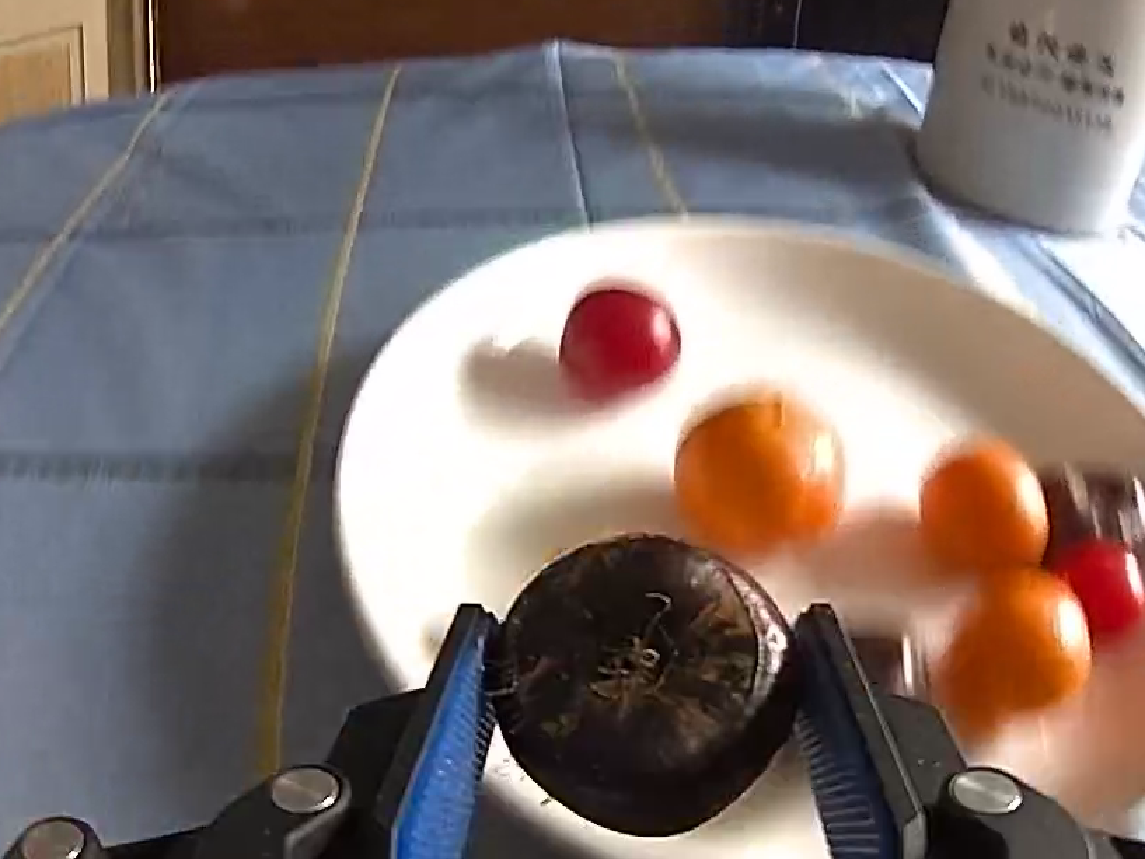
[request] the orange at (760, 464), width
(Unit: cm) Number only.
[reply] 4.5
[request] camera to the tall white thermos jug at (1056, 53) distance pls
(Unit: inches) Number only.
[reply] 15.6
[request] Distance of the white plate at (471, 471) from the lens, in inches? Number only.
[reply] 9.8
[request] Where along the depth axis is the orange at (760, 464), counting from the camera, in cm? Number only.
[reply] 21.7
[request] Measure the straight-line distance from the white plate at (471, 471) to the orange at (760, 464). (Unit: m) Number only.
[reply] 0.086
